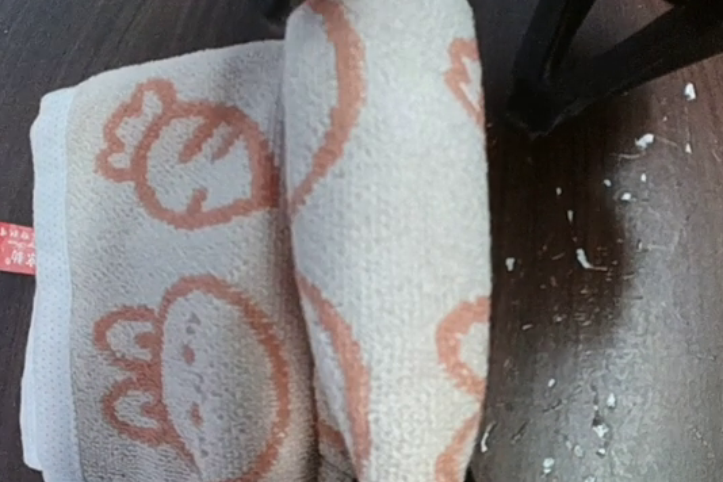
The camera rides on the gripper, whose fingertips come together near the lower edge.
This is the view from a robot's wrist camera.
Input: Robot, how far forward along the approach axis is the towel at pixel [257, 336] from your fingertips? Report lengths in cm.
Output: 1.4 centimetres
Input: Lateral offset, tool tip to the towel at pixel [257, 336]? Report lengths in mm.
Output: left: 35 millimetres
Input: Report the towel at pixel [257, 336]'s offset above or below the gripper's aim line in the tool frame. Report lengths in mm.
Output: up: 27 millimetres
